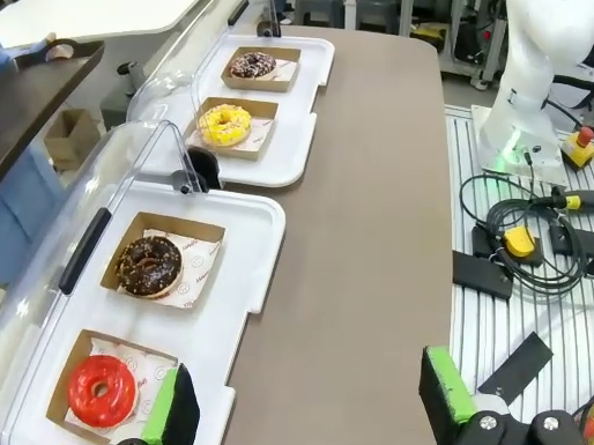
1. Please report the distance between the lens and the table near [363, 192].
approx. 64.4 centimetres
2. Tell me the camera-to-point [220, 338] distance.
approx. 49.2 centimetres
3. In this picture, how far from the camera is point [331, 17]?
approx. 236.9 centimetres
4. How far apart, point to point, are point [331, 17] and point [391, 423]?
approx. 244.0 centimetres
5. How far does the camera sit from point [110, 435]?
approx. 41.7 centimetres
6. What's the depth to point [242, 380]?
approx. 47.1 centimetres
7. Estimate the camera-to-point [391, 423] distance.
approx. 43.9 centimetres
